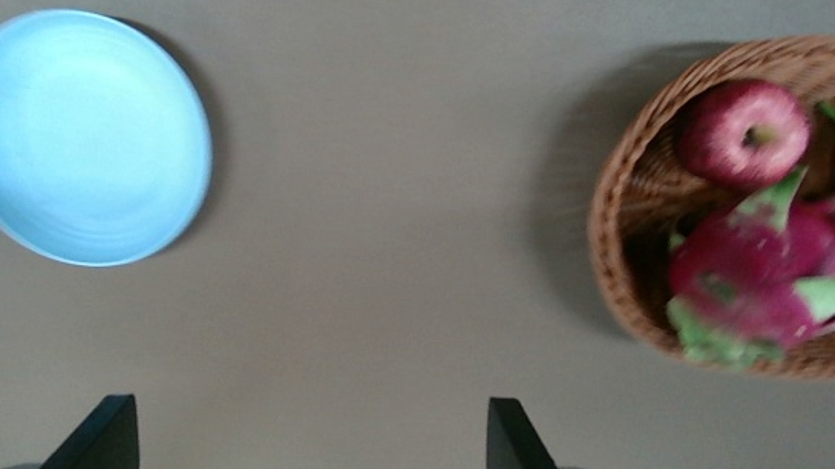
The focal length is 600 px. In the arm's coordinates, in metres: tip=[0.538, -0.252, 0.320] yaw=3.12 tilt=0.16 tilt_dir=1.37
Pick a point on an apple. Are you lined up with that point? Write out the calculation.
Apple: at (745, 131)
Where the gripper would land: (347, 187)
Offset right in the image ≈ 0.251 m
Offset up in the image ≈ 0.053 m
Image right, in the arm's axes = (cos(yaw), sin(yaw)) = (cos(3.12), sin(3.12)) = (-1.000, 0.022)
Image up, in the arm's axes = (-sin(yaw), cos(yaw)) = (-0.022, -1.000)
Move = offset right × image right + offset up × image up = 0.251 × (-1.000, 0.022) + 0.053 × (-0.022, -1.000) = (-0.252, -0.047) m
New position = tip + move = (0.538, -0.252) + (-0.252, -0.047) = (0.286, -0.299) m
Distance to move = √((-0.252)² + (-0.047)²) = 0.256 m
Lined up (within 0.02 m)? 0.256 ≥ 0.02, so no
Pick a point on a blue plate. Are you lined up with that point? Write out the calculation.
Blue plate: at (80, 140)
Where the gripper would land: (347, 187)
Offset right in the image ≈ -0.210 m
Offset up in the image ≈ 0.041 m
Image right, in the arm's axes = (cos(yaw), sin(yaw)) = (cos(3.12), sin(3.12)) = (-1.000, 0.022)
Image up, in the arm's axes = (-sin(yaw), cos(yaw)) = (-0.022, -1.000)
Move = offset right × image right + offset up × image up = -0.210 × (-1.000, 0.022) + 0.041 × (-0.022, -1.000) = (0.209, -0.046) m
New position = tip + move = (0.538, -0.252) + (0.209, -0.046) = (0.747, -0.298) m
Distance to move = √(0.209² + (-0.046)²) = 0.214 m
Lined up (within 0.02 m)? 0.214 ≥ 0.02, so no
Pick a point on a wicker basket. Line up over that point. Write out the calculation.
Wicker basket: at (645, 192)
Where the gripper would land: (347, 187)
Offset right in the image ≈ 0.230 m
Offset up in the image ≈ -0.002 m
Image right, in the arm's axes = (cos(yaw), sin(yaw)) = (cos(3.12), sin(3.12)) = (-1.000, 0.022)
Image up, in the arm's axes = (-sin(yaw), cos(yaw)) = (-0.022, -1.000)
Move = offset right × image right + offset up × image up = 0.230 × (-1.000, 0.022) + (-0.002) × (-0.022, -1.000) = (-0.230, 0.007) m
New position = tip + move = (0.538, -0.252) + (-0.230, 0.007) = (0.308, -0.245) m
Distance to move = √((-0.230)² + 0.007²) = 0.230 m
Already lined up (within 0.02 m)? 0.230 ≥ 0.02, so no
